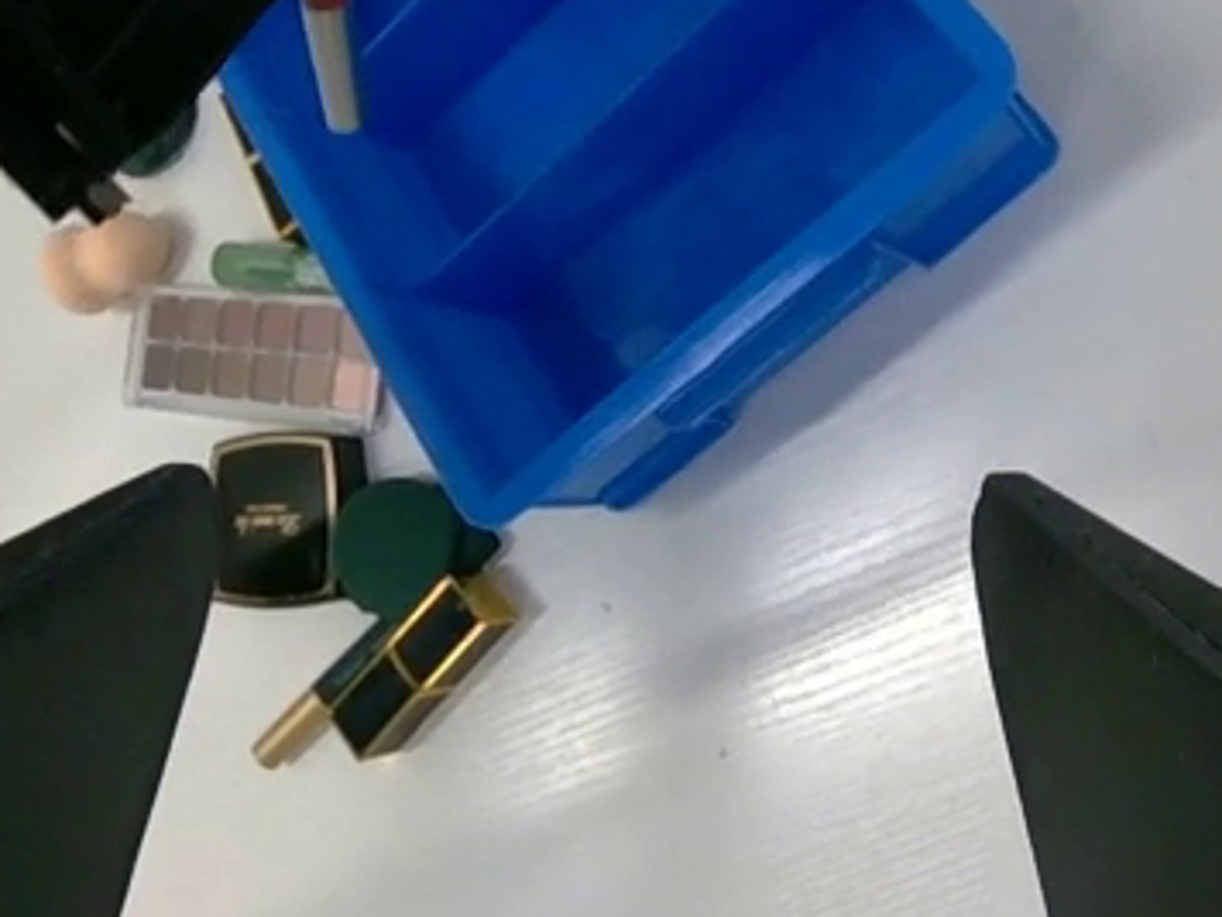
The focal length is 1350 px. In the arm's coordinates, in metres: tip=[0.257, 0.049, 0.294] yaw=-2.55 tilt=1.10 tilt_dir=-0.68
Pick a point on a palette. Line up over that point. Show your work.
Palette: pixel (272, 358)
Going straight down, the gripper lands at: (1104, 522)
Error right in the picture ≈ -0.313 m
Error up in the picture ≈ 0.063 m
Picture right, in the arm's axes = (cos(yaw), sin(yaw)) = (cos(-2.55), sin(-2.55)) = (-0.830, -0.558)
Picture up, in the arm's axes = (-sin(yaw), cos(yaw)) = (0.558, -0.830)
Move = error right × picture right + error up × picture up = -0.313 × (-0.830, -0.558) + 0.063 × (0.558, -0.830) = (0.295, 0.122) m
Goal = tip + move = (0.257, 0.049) + (0.295, 0.122) = (0.552, 0.171) m
Distance to move = √(0.295² + 0.122²) = 0.319 m
Lined up before the move (within 0.02 m)? 0.319 ≥ 0.02, so no
